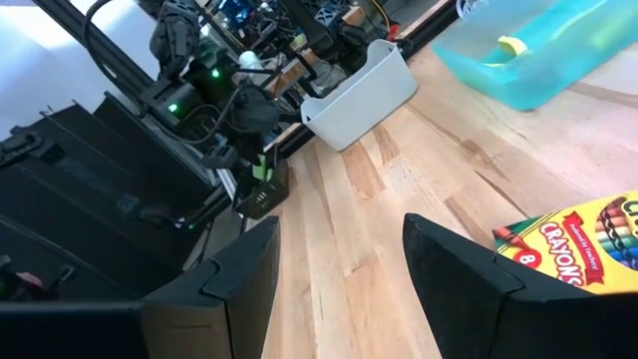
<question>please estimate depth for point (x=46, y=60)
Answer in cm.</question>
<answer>314.7 centimeters.</answer>
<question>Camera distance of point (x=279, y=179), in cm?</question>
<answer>57.7 centimeters.</answer>
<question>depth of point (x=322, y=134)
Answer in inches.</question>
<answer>21.6 inches.</answer>
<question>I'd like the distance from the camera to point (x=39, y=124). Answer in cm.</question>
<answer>278.8 centimeters.</answer>
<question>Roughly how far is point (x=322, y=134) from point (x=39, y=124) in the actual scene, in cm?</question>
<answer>331.4 centimeters.</answer>
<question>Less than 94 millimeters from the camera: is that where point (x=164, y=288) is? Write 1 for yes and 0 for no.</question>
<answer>1</answer>
